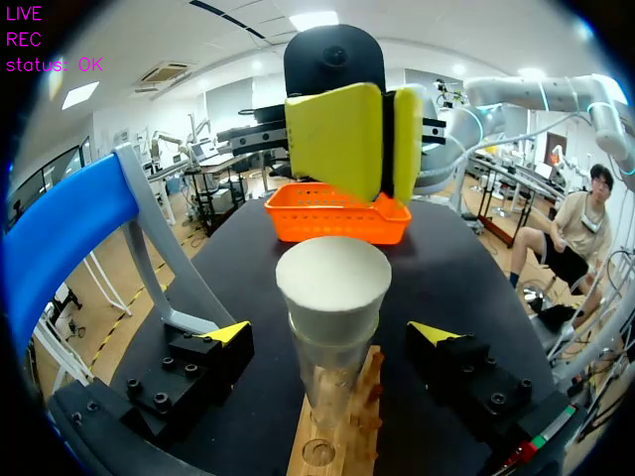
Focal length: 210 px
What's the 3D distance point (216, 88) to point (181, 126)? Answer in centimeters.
143.8
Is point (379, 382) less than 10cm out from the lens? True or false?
False
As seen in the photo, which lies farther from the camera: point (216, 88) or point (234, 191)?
point (216, 88)
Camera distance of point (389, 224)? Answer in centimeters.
39.5
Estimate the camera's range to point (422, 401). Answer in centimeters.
17.5
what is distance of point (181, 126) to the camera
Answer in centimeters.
376.5
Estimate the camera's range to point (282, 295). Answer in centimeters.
32.8
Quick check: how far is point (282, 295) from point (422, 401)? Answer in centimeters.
25.7
